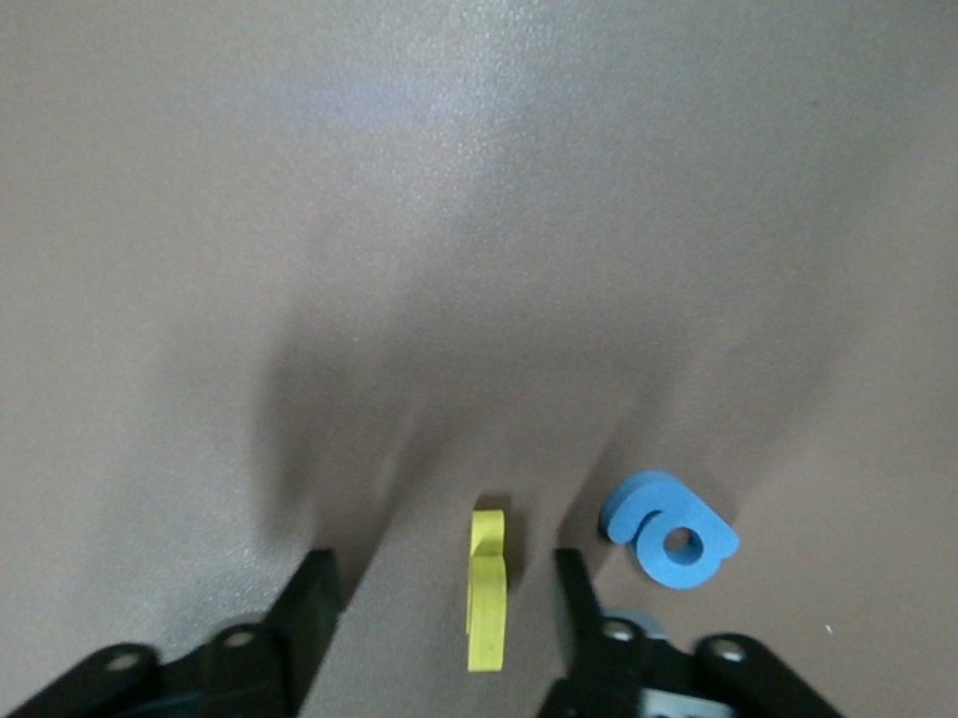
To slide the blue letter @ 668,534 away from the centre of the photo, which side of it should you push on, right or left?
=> left
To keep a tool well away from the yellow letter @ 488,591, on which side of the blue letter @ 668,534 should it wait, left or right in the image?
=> right
